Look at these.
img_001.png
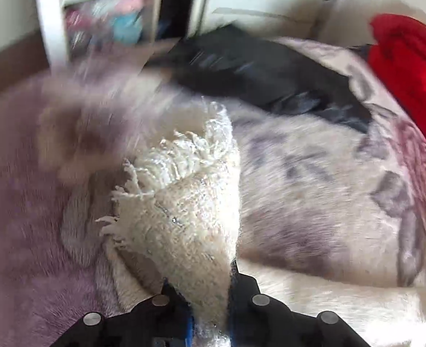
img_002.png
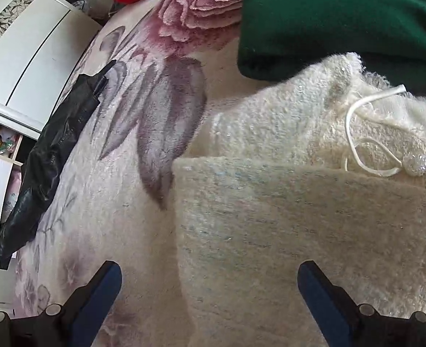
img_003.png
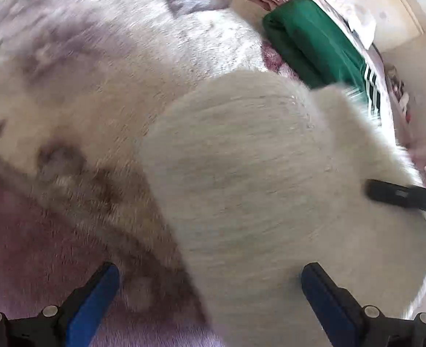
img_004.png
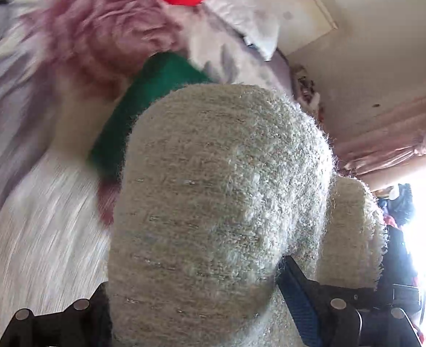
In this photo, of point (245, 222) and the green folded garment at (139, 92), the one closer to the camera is point (245, 222).
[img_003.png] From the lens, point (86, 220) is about 0.14 m away.
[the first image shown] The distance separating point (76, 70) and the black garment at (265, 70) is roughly 0.30 m.
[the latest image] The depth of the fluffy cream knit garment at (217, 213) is 0.08 m.
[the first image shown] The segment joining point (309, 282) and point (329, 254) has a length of 0.05 m.
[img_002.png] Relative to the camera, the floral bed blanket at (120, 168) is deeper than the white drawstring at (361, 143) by 0.16 m.
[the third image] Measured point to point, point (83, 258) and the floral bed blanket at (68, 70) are 0.16 m apart.
